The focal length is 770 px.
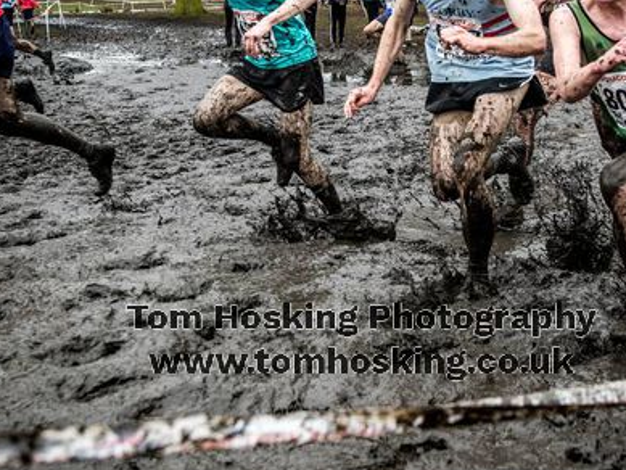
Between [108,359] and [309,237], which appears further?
[309,237]

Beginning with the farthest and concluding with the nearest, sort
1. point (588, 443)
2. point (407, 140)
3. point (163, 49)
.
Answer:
point (163, 49), point (407, 140), point (588, 443)

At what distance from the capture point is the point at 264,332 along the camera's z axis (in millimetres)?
3528

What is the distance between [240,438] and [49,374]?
1.72 meters

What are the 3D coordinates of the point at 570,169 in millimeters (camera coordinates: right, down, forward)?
(2109, -534, 6207)

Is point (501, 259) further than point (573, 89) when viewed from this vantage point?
Yes

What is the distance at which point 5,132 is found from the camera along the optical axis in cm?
503

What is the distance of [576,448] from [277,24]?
9.55 ft

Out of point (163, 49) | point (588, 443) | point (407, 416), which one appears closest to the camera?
point (407, 416)

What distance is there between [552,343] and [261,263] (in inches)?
69.6

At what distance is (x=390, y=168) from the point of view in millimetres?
6503

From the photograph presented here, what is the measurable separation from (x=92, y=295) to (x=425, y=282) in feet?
5.49

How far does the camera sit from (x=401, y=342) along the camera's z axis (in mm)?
3361

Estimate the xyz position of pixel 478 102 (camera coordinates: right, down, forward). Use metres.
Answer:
(0.79, -0.64, 3.64)

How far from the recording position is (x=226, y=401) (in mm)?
2928

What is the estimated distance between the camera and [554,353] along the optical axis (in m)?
3.18

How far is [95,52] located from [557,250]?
1613 centimetres

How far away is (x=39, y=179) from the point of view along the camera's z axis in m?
6.32

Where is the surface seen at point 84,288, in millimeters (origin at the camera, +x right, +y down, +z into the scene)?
(-1161, 273, 4029)

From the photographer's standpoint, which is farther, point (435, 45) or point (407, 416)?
point (435, 45)

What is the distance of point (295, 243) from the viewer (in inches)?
187

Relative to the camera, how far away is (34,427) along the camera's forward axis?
2769 millimetres

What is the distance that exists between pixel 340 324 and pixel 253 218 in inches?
70.8
